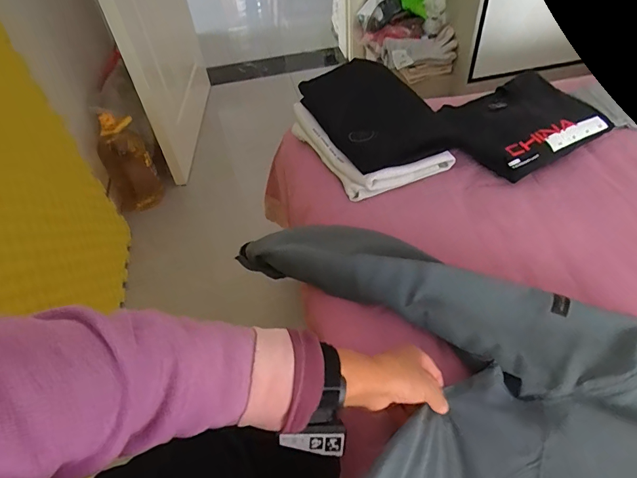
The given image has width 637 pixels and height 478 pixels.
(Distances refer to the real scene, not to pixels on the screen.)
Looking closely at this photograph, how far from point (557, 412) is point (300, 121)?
2.248 feet

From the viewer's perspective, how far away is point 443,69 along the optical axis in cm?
184.0

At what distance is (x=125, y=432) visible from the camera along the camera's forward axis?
0.282 m

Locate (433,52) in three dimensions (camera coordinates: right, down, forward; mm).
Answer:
(513, -831, 1832)

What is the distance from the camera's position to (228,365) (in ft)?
1.077

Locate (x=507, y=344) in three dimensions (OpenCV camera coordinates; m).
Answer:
(0.229, 0.127, 0.496)

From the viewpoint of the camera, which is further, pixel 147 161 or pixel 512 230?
pixel 147 161

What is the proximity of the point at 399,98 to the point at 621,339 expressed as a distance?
18.97 inches

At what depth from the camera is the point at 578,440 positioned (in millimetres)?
443

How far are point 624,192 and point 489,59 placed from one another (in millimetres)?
1264

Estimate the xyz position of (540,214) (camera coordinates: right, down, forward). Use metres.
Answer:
(0.376, -0.042, 0.695)

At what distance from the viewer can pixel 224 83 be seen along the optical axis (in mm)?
2403

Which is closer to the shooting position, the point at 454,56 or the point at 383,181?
the point at 383,181

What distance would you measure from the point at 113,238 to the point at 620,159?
4.387 feet

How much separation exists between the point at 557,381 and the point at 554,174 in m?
0.445

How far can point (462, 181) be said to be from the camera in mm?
784

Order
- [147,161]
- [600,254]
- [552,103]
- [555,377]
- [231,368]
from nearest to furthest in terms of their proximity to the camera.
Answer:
[231,368] < [555,377] < [600,254] < [552,103] < [147,161]

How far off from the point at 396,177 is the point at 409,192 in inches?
1.37

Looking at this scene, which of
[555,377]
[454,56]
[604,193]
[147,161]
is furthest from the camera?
[454,56]

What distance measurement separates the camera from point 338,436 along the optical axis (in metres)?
0.390

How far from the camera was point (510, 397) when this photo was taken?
0.460 meters

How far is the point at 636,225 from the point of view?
700mm

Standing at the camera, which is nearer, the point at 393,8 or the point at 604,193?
the point at 604,193
